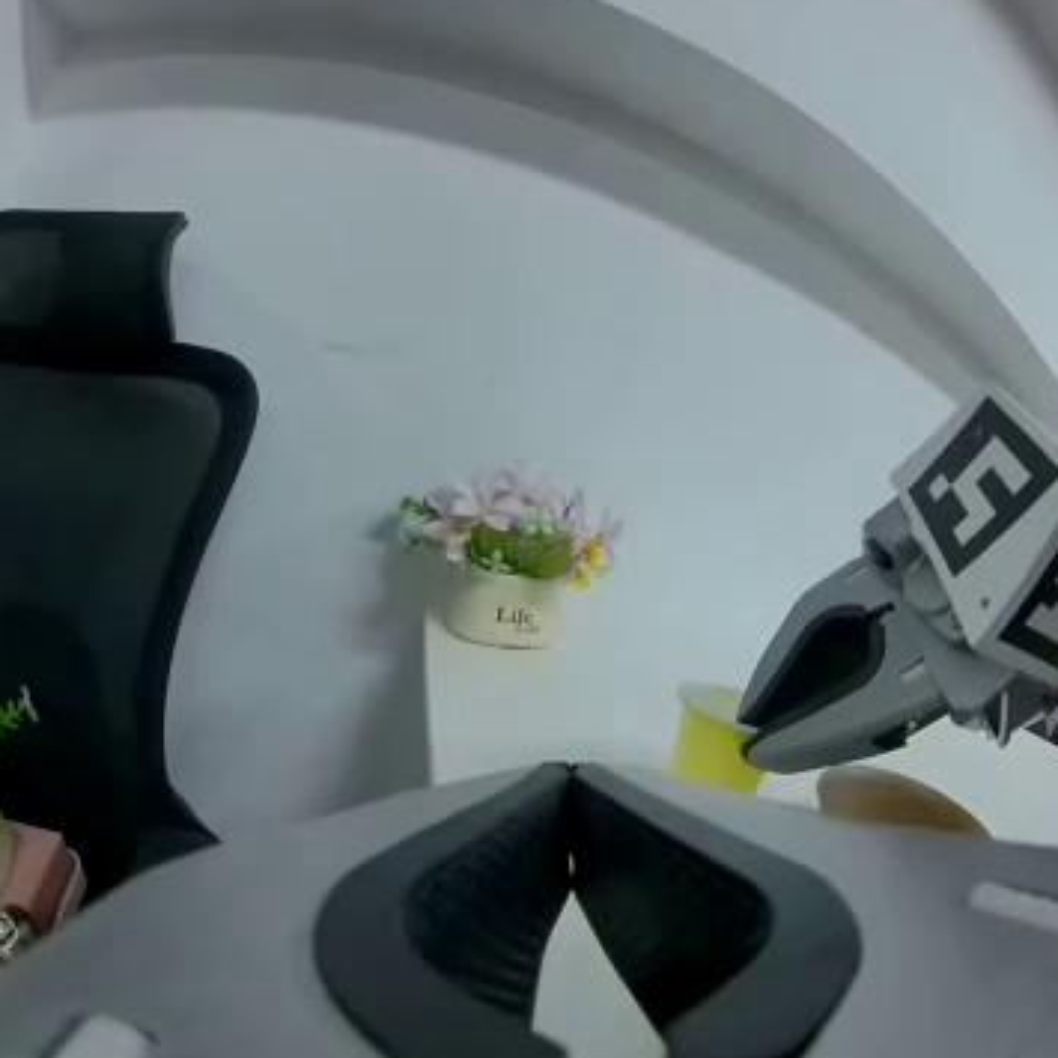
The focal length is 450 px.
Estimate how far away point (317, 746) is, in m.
0.54
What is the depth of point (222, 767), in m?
0.50
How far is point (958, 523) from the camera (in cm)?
13.4
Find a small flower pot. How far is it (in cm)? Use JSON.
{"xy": [496, 609], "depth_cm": 45.6}
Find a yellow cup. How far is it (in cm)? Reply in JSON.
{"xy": [707, 752], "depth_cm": 22.4}
